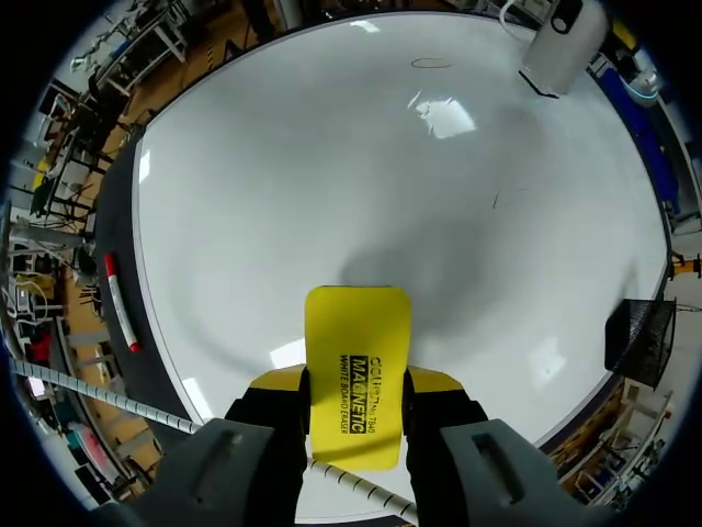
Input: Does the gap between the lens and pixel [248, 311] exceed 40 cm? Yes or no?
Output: no
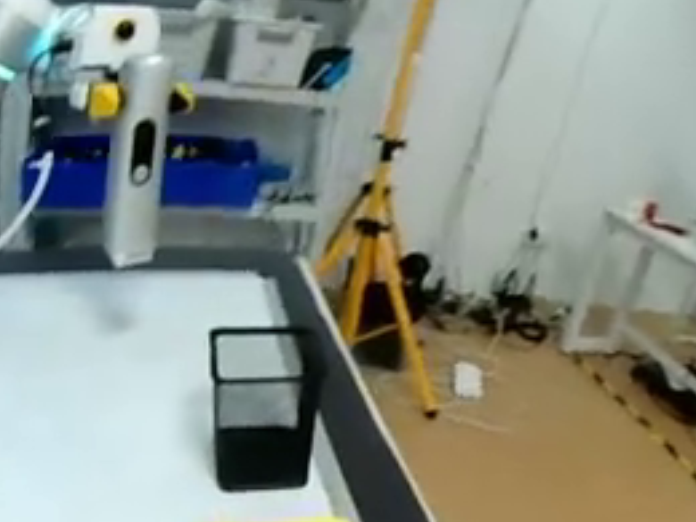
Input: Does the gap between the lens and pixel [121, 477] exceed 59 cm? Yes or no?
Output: no
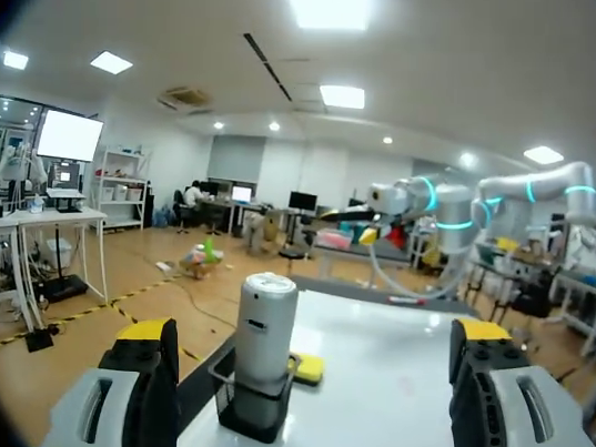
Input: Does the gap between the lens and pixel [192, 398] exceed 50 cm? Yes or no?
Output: no
